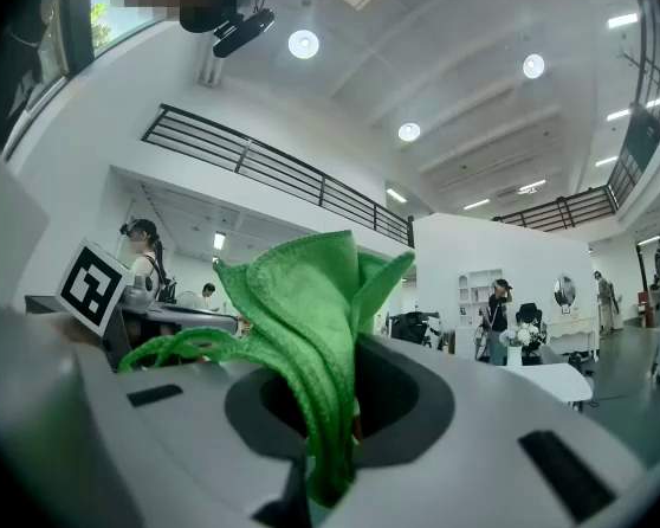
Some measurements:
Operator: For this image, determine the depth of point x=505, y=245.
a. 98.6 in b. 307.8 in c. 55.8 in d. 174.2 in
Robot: a
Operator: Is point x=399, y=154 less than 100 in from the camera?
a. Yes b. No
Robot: b
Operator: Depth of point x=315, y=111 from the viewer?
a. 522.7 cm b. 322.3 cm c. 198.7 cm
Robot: b
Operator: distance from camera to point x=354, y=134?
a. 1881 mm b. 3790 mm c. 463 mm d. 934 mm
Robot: b
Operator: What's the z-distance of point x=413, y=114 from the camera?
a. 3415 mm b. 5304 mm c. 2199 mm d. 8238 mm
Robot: a
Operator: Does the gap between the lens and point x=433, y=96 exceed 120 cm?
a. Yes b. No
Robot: a
